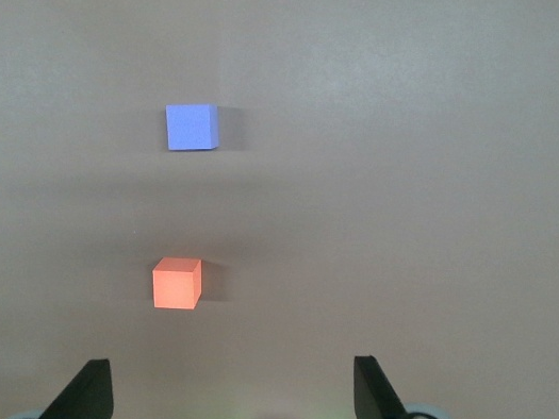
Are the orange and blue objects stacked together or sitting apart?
Sitting apart

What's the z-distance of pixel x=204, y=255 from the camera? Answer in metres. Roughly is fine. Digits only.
0.66

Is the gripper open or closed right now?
The gripper is open.

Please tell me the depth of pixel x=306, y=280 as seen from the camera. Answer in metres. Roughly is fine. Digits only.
0.66

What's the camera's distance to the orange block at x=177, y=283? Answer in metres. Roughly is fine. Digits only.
0.61

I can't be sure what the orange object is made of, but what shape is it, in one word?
Cube

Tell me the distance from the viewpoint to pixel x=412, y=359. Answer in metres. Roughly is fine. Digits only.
0.69

